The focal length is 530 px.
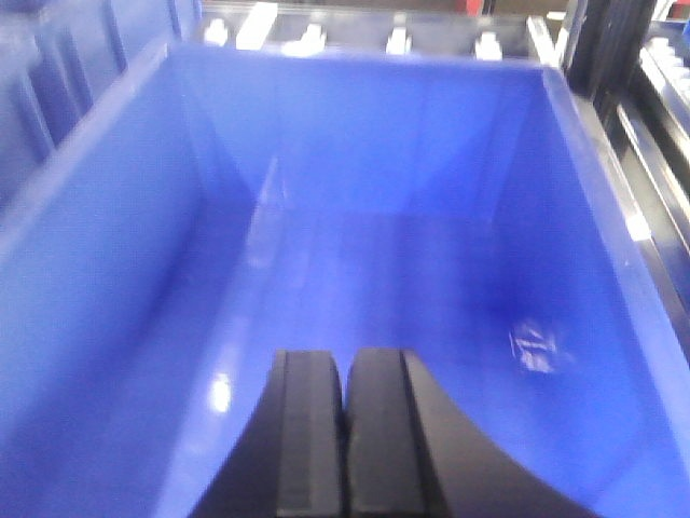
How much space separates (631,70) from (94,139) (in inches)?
28.10

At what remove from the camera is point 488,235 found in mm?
538

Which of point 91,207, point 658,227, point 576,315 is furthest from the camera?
point 658,227

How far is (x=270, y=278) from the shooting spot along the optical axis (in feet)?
1.61

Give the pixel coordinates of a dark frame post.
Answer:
[599, 42]

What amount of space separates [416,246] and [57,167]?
0.32 meters

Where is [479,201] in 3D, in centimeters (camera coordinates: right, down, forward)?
(13.8, -4.0, 54.5)

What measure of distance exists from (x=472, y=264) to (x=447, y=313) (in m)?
0.07

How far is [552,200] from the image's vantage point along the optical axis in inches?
15.44

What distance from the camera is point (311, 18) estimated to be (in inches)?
35.85

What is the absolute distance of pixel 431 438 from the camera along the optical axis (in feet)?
0.27

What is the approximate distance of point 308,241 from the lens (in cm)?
52.9

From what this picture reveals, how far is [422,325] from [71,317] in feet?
0.87

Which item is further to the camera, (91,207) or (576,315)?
(91,207)

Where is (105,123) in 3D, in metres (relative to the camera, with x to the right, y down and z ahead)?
(-0.169, -0.083, 0.381)

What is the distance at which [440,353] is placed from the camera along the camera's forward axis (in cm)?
43.3

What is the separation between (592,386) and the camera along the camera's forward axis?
299 millimetres

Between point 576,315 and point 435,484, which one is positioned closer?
point 435,484
